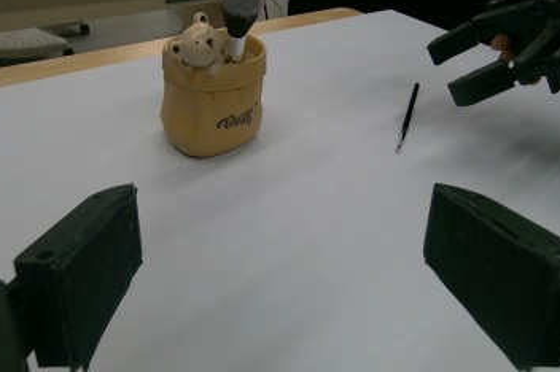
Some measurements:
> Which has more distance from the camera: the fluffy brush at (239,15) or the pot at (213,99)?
The pot.
